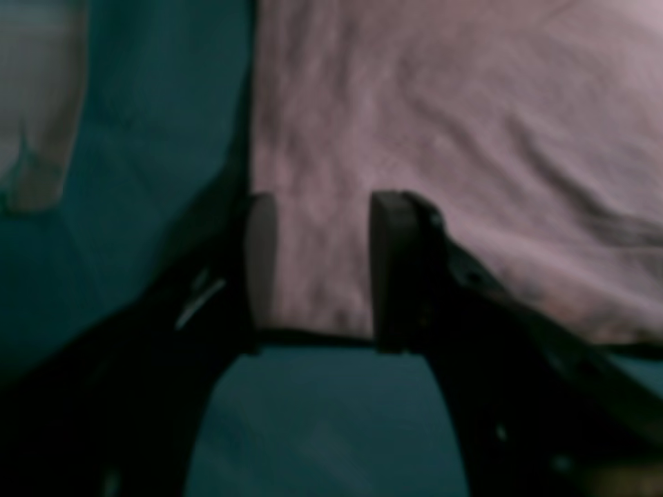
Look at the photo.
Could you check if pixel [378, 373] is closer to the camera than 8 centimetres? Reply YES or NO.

NO

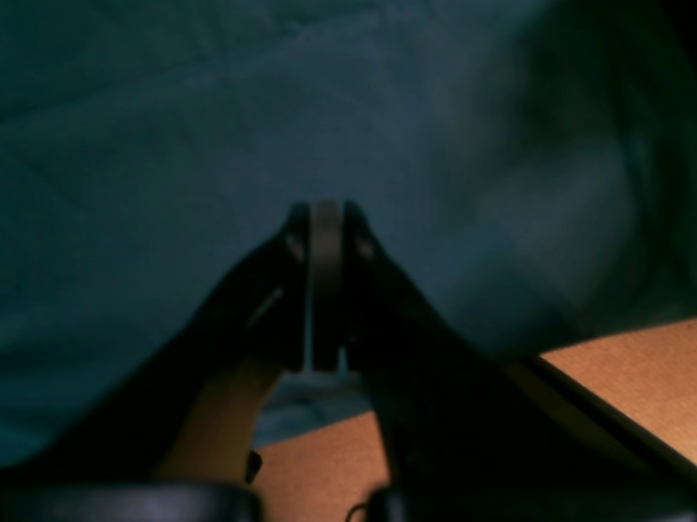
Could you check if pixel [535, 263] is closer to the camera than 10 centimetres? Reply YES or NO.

NO

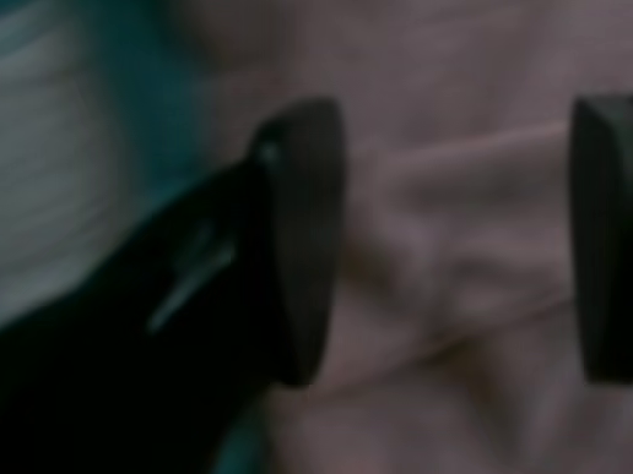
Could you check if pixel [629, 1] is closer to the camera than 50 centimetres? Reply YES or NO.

YES

